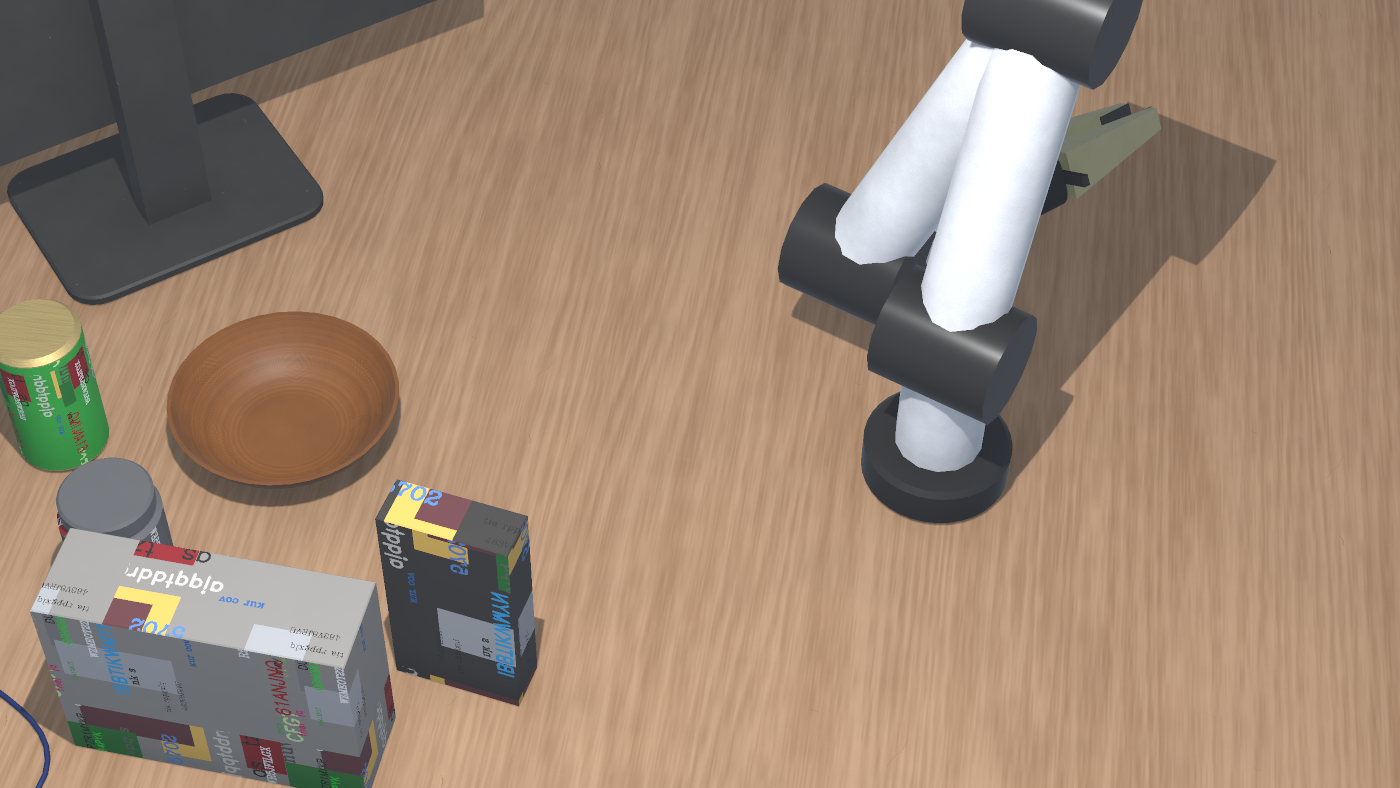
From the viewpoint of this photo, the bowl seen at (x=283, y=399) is 1.76m away.
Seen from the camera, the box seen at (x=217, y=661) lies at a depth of 1.44m.
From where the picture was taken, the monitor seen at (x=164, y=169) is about 1.84m away.
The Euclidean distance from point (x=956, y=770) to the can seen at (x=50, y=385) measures 0.68m.
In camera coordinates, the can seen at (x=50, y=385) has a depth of 1.64m.
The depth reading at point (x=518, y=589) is 1.50m.
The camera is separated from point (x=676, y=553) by 1.67m.
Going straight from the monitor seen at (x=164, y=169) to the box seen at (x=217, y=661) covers 0.54m.
